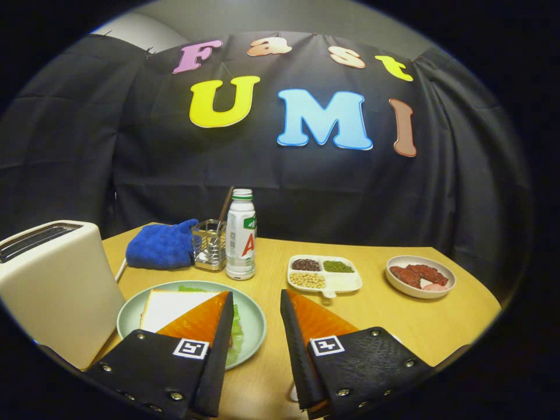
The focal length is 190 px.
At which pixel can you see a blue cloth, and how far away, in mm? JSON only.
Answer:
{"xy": [162, 245], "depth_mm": 369}

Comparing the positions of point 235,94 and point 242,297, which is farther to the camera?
point 235,94

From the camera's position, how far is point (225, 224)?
453 millimetres

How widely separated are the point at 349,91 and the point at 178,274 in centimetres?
90.8

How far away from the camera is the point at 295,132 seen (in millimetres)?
642

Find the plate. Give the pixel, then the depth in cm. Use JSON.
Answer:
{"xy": [251, 326], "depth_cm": 20.9}

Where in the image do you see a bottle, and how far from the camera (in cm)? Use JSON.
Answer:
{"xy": [241, 234], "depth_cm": 34.7}

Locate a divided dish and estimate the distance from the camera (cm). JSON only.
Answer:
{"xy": [339, 283], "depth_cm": 35.0}

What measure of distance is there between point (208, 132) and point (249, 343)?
76.9cm

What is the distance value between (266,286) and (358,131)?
25.81 inches

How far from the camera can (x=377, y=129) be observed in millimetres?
605

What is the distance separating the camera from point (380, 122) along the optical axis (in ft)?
1.959

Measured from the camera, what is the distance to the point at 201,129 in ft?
2.167

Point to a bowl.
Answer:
(447, 286)

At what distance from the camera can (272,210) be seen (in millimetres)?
682

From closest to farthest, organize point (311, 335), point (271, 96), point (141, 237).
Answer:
point (311, 335), point (141, 237), point (271, 96)

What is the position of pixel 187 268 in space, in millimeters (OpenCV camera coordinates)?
(-208, 153, 379)

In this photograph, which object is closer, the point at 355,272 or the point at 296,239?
the point at 355,272

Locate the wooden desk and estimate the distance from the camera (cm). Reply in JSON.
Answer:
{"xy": [391, 326], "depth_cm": 21.4}

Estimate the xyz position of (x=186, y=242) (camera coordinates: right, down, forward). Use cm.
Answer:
(-21.1, 8.5, 39.1)

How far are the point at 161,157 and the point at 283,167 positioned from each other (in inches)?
20.77

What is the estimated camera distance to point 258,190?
0.675m

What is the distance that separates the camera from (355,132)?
61.6cm
